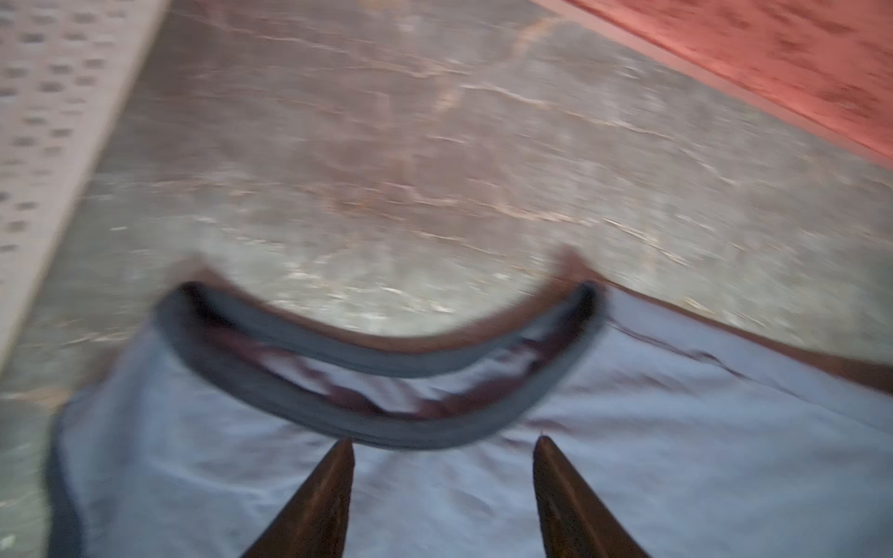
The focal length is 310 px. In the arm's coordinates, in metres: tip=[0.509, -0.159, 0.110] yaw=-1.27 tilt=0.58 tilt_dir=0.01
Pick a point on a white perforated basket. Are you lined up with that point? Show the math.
White perforated basket: at (109, 29)
Spot straight below the gripper: (415, 380)
Gap right in the picture ≈ -0.164 m
Gap up in the picture ≈ 0.182 m
Picture right, in the arm's axes = (cos(yaw), sin(yaw)) = (cos(-1.27), sin(-1.27)) = (0.296, -0.955)
Picture up, in the arm's axes = (-sin(yaw), cos(yaw)) = (0.955, 0.296)
Move = gap right × picture right + gap up × picture up = -0.164 × (0.296, -0.955) + 0.182 × (0.955, 0.296) = (0.125, 0.210) m
New position = tip + move = (0.509, -0.159) + (0.125, 0.210) = (0.634, 0.051) m
Distance to move = √(0.125² + 0.210²) = 0.244 m
Lined up (within 0.02 m)? 0.244 ≥ 0.02, so no
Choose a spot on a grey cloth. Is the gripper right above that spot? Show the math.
Grey cloth: at (733, 450)
Spot straight below the gripper: (415, 380)
Gap right in the picture ≈ 0.225 m
Gap up in the picture ≈ -0.056 m
Picture right, in the arm's axes = (cos(yaw), sin(yaw)) = (cos(-1.27), sin(-1.27)) = (0.296, -0.955)
Picture up, in the arm's axes = (-sin(yaw), cos(yaw)) = (0.955, 0.296)
Move = gap right × picture right + gap up × picture up = 0.225 × (0.296, -0.955) + (-0.056) × (0.955, 0.296) = (0.013, -0.231) m
New position = tip + move = (0.509, -0.159) + (0.013, -0.231) = (0.522, -0.390) m
Distance to move = √(0.013² + (-0.231)²) = 0.231 m
Lined up (within 0.02 m)? 0.231 ≥ 0.02, so no
